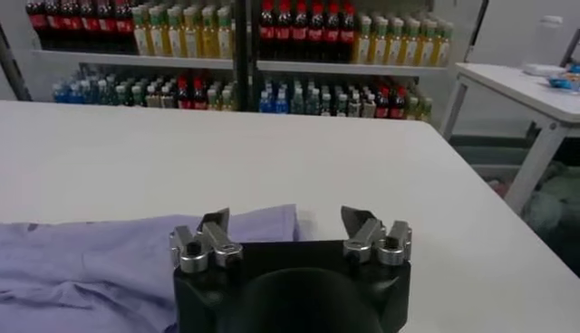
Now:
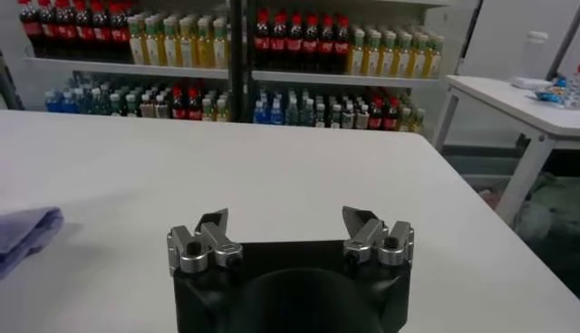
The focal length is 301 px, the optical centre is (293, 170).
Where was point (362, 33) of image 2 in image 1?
[368, 21]
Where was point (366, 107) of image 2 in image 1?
[373, 96]
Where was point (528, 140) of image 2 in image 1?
[539, 129]
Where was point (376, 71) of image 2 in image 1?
[383, 60]
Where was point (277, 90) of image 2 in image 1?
[282, 81]
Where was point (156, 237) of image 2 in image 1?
[160, 224]
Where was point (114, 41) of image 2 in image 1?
[119, 32]
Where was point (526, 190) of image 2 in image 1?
[536, 180]
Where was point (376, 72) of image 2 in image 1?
[383, 61]
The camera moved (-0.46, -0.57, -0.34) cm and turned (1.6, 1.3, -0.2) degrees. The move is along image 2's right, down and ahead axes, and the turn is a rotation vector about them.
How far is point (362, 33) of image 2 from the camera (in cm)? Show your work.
Same point in image 1: (368, 21)
Lens distortion: small
With the camera's turn undone = (368, 21) rotated by (-1.6, -1.3, 0.2) degrees = (360, 32)
Parallax in x = 360 − 362 = -2 px, too small to triangulate
Estimated depth ≈ 132.8 cm
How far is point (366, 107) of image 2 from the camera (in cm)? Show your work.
Same point in image 1: (373, 96)
Lens distortion: small
With the camera's turn undone = (373, 96) rotated by (-1.6, -1.3, 0.2) degrees = (365, 106)
Parallax in x = 365 − 366 = -1 px, too small to triangulate
Estimated depth ≈ 147.8 cm
